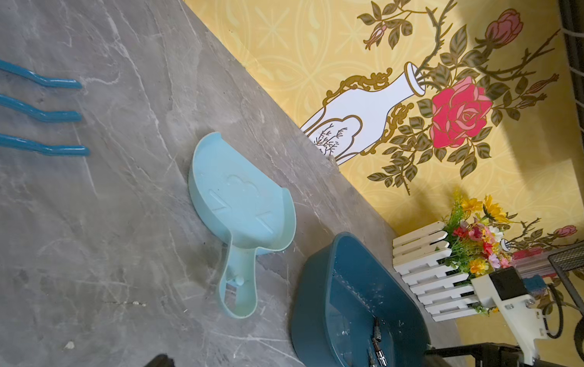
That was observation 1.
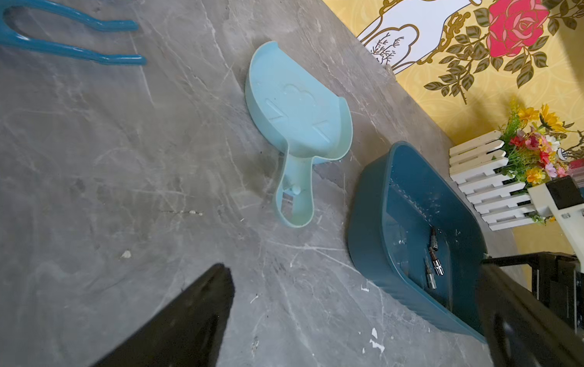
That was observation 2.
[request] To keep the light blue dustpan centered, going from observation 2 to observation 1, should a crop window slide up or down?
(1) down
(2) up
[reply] 1
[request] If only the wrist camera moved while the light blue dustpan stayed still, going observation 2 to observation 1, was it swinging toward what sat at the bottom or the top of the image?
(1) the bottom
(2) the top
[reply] 2
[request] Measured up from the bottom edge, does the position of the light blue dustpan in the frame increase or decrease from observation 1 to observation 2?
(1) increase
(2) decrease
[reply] 1
